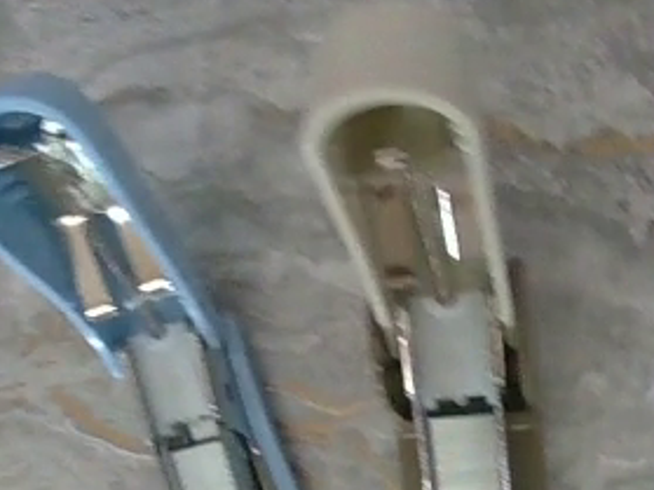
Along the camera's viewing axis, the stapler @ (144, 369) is 175 millimeters out.
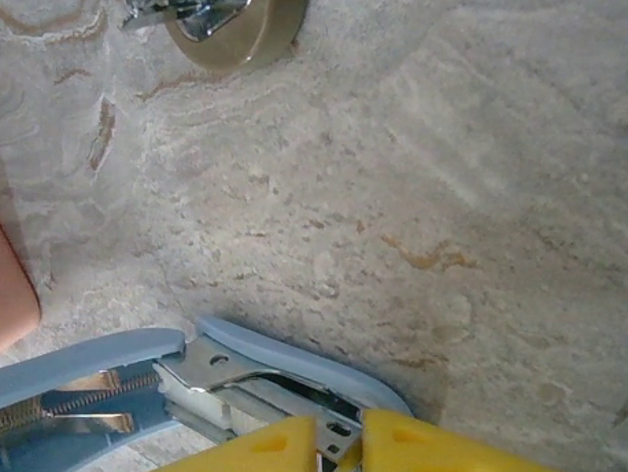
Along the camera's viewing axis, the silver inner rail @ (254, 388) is 108 millimeters out.
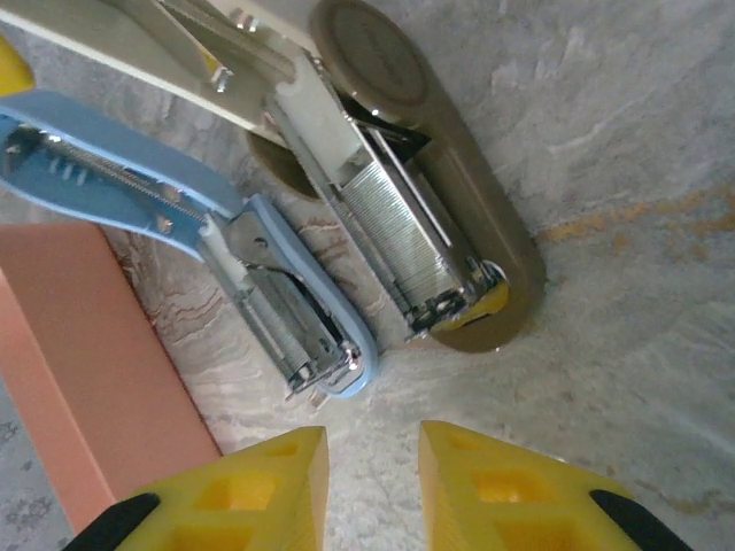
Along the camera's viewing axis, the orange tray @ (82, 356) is 178 millimeters out.
